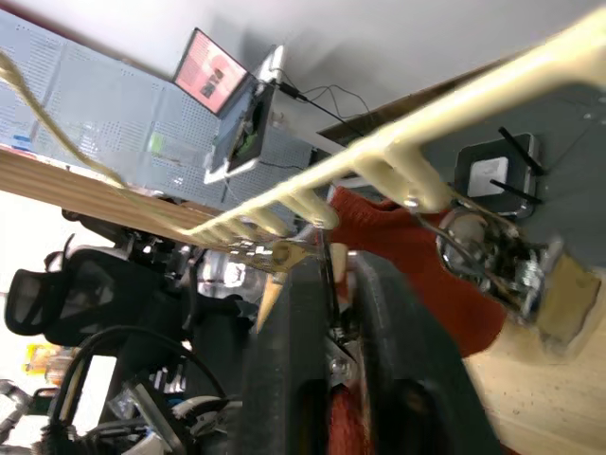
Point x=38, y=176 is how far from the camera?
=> 40.5cm
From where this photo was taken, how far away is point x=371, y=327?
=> 7.1cm
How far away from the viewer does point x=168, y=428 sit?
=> 17.7cm
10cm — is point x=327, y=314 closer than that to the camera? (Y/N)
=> Y
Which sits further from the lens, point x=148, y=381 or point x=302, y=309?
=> point x=148, y=381
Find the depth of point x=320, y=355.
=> 6.5cm
